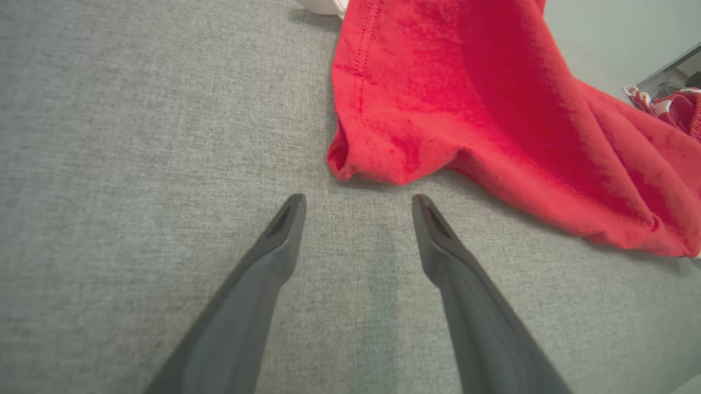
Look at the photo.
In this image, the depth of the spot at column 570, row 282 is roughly 6.1 in.
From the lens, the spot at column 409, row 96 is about 5.8 in away.
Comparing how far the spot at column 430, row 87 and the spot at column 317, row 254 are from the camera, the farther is the spot at column 430, row 87.
